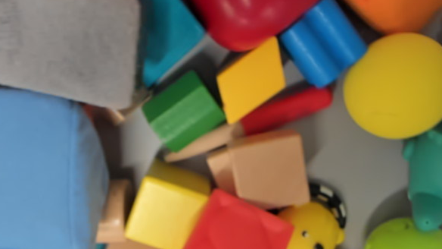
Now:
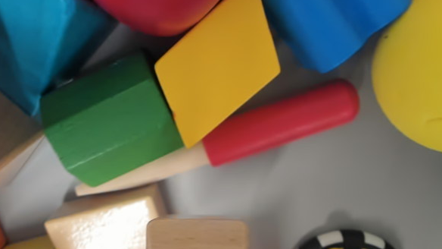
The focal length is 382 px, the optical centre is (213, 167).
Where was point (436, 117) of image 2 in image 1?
[366, 113]
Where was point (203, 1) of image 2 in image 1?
[258, 35]
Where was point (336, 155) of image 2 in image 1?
[312, 133]
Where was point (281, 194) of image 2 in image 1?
hidden
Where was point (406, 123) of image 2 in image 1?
[352, 115]
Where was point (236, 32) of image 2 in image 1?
[268, 51]
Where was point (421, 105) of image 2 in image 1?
[360, 106]
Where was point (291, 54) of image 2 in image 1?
[295, 66]
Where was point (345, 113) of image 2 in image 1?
[321, 106]
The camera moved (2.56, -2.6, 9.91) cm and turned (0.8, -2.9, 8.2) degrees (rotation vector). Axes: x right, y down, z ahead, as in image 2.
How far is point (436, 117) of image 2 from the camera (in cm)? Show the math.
In image 1: (366, 113)
Lens distortion: small
Without the rotation = (366, 113) rotated by (-0.8, 2.9, -8.2) degrees = (379, 94)
Parallax in x = 379 - 436 = -57 px
Pixels from centre = 379 - 213 = 166 px
Depth = (focal length * move right - pixels from centre * move ahead) / parallax = (382 * 2.56 - 166 * 9.91) / (-57) = (977.92 - 1645.06) / (-57) = -667.14 / (-57) = 11.7 cm
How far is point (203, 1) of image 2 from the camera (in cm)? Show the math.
In image 1: (258, 35)
Lens distortion: small
Without the rotation = (258, 35) rotated by (-0.8, 2.9, -8.2) degrees = (258, 34)
Parallax in x = 258 - 203 = 55 px
Pixels from centre = 258 - 213 = 45 px
Depth = (focal length * move right - pixels from centre * move ahead) / parallax = (382 * 2.56 - 45 * 9.91) / 55 = (977.92 - 445.95) / 55 = 531.97 / 55 = 9.7 cm
